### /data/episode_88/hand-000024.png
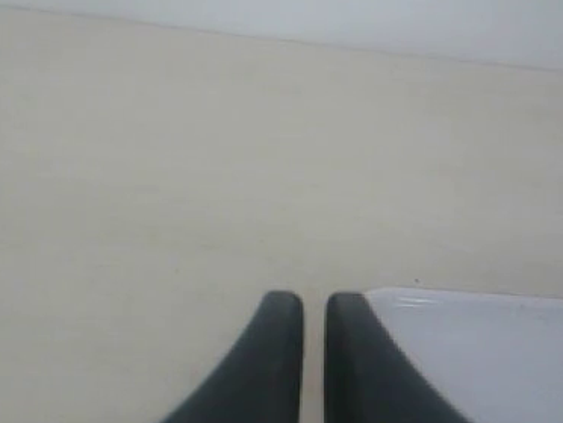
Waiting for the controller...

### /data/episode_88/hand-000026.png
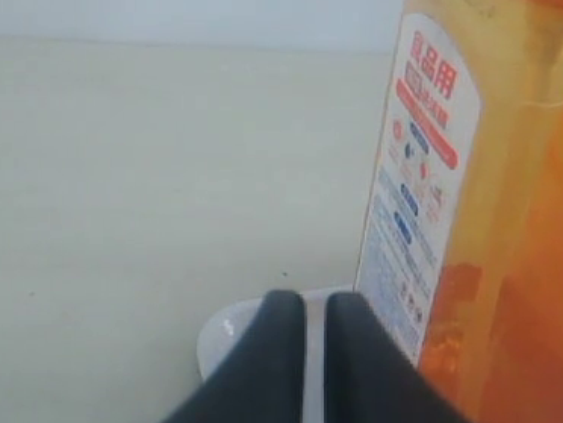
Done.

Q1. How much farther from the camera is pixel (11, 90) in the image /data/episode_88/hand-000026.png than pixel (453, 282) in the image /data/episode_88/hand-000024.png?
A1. 0.175 metres

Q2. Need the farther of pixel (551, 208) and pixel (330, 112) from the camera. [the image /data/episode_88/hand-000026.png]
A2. pixel (330, 112)

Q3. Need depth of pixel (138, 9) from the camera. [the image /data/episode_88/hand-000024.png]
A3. 0.709 metres

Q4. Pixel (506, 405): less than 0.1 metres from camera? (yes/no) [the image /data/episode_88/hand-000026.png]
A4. no

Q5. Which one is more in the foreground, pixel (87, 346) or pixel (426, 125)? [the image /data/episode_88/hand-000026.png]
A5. pixel (426, 125)

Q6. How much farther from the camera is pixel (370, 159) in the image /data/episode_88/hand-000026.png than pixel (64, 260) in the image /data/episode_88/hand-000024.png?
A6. 0.119 metres

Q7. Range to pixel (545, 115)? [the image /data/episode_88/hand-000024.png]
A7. 0.610 metres

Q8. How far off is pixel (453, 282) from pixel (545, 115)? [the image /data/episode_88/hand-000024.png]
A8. 0.250 metres

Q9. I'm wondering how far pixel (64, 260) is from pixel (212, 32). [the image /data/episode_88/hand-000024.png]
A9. 0.349 metres

